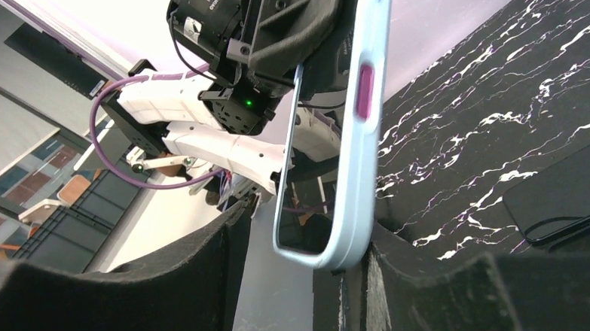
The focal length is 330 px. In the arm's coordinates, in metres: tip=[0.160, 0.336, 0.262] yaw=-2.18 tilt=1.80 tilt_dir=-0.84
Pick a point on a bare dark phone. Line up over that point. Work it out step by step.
Bare dark phone: pixel (563, 200)
Going straight down, the gripper lands at: (294, 208)
Offset right in the picture ≈ 0.109 m
Offset up in the picture ≈ 0.116 m
Picture right, in the arm's axes = (cos(yaw), sin(yaw)) = (cos(-2.18), sin(-2.18)) = (-0.572, -0.820)
Picture up, in the arm's axes = (-sin(yaw), cos(yaw)) = (0.820, -0.572)
Move = offset right × picture right + offset up × picture up = 0.109 × (-0.572, -0.820) + 0.116 × (0.820, -0.572) = (0.033, -0.156) m
Target = tip + move = (0.160, 0.336) + (0.033, -0.156) = (0.193, 0.180) m
Distance to move = √(0.033² + (-0.156)²) = 0.159 m
Already lined up (within 0.02 m)? 0.159 ≥ 0.02, so no
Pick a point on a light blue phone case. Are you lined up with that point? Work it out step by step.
Light blue phone case: pixel (352, 228)
Going straight down, the gripper lands at: (294, 208)
Offset right in the picture ≈ 0.034 m
Offset up in the picture ≈ -0.047 m
Picture right, in the arm's axes = (cos(yaw), sin(yaw)) = (cos(-2.18), sin(-2.18)) = (-0.572, -0.820)
Picture up, in the arm's axes = (-sin(yaw), cos(yaw)) = (0.820, -0.572)
Move = offset right × picture right + offset up × picture up = 0.034 × (-0.572, -0.820) + (-0.047) × (0.820, -0.572) = (-0.058, -0.001) m
Target = tip + move = (0.160, 0.336) + (-0.058, -0.001) = (0.102, 0.335) m
Distance to move = √((-0.058)² + (-0.001)²) = 0.058 m
Lined up (within 0.02 m)? 0.058 ≥ 0.02, so no
